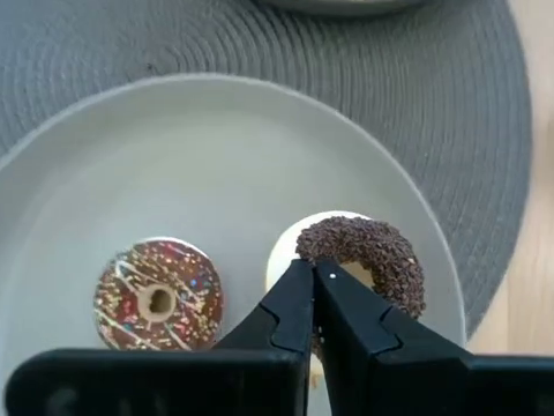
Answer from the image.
Operator: Quick one: depth of pixel x=148, y=147?
Robot: 167 millimeters
Operator: Pixel x=0, y=340 and pixel x=111, y=260: distance?
Robot: 53 millimeters
Operator: How far back from the lens is pixel x=211, y=84?
Robot: 160 millimeters
Operator: Straight-line distance, pixel x=211, y=84 to pixel x=412, y=198?
Robot: 98 millimeters
Operator: So how far away from us is pixel x=412, y=198 in this picture?
Robot: 159 millimeters
Operator: For this image, determine the depth of pixel x=284, y=96.
Robot: 162 millimeters
Operator: How far apart are pixel x=463, y=180 and pixel x=284, y=96 in real space, point to point?
Robot: 101 millimeters
